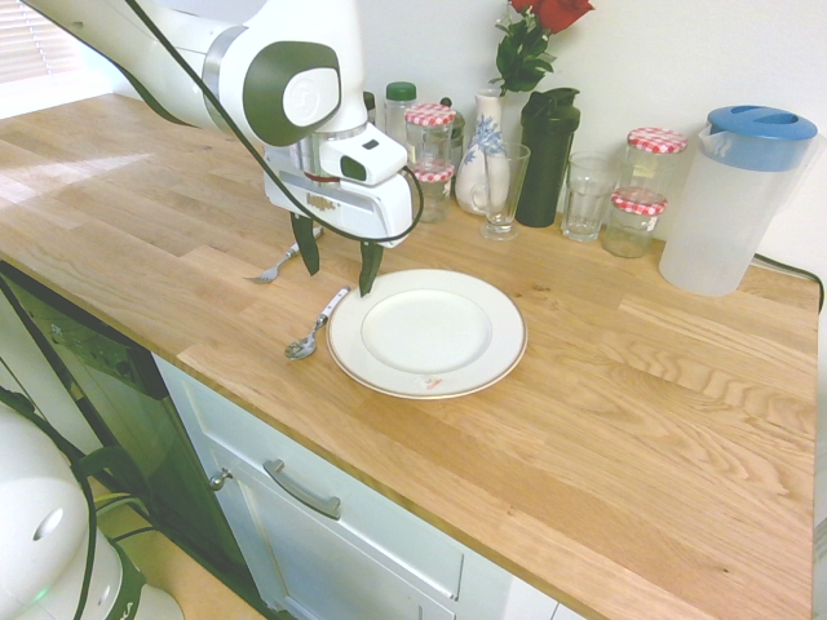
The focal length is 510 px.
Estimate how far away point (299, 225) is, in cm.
65.2
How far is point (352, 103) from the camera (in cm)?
51.2
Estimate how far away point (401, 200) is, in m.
0.551
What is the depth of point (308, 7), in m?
0.435
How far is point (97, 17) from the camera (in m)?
0.380
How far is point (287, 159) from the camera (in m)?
0.588
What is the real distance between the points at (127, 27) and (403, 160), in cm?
26.5
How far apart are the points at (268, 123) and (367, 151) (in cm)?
12.7
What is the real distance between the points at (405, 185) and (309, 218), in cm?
15.3
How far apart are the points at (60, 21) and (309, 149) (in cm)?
21.9
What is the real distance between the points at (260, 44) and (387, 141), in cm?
17.4
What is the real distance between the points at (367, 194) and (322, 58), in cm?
15.0
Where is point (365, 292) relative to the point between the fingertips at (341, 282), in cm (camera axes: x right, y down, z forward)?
3.4, 1.5, -3.2
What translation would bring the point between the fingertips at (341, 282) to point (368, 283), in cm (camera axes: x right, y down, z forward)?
4.0, 0.4, -3.9
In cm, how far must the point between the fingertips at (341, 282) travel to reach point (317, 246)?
5.7
